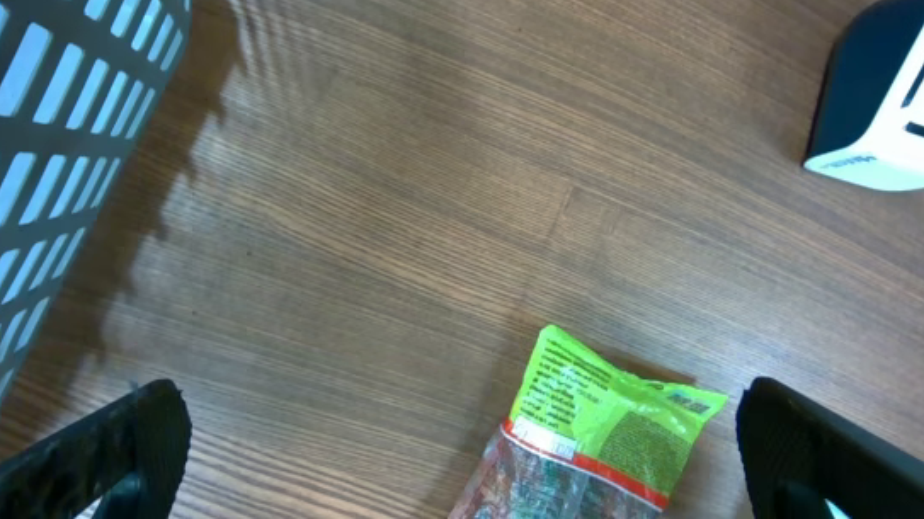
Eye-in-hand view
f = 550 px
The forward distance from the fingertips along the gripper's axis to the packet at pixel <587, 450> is 17 centimeters.
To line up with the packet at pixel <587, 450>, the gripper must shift right.
